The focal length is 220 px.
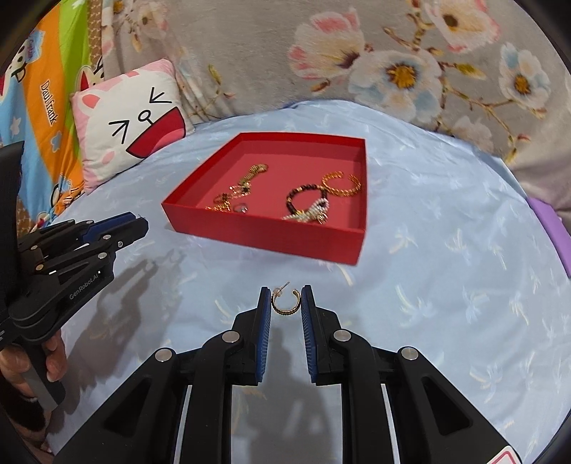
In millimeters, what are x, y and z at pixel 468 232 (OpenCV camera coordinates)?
(260, -11, 238)

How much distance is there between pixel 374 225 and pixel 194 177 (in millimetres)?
260

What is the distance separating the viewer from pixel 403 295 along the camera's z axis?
0.193m

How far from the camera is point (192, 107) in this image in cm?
58.5

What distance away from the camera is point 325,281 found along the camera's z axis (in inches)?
8.37

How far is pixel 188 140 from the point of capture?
1.566 ft

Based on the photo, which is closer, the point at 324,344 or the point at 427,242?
the point at 324,344

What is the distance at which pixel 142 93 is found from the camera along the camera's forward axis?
0.407 metres

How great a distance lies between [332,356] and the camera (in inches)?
2.83

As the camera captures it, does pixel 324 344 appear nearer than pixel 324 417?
Yes

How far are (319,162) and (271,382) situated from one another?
34.7 centimetres

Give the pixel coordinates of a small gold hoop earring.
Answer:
(284, 303)

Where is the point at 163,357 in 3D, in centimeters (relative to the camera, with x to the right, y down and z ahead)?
(-4.4, 4.2, 6.1)

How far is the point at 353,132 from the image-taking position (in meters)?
0.394

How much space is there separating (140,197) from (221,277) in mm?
281

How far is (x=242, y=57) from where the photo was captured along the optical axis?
40.3 centimetres

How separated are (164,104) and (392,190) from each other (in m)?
0.605

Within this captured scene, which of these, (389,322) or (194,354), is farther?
(389,322)
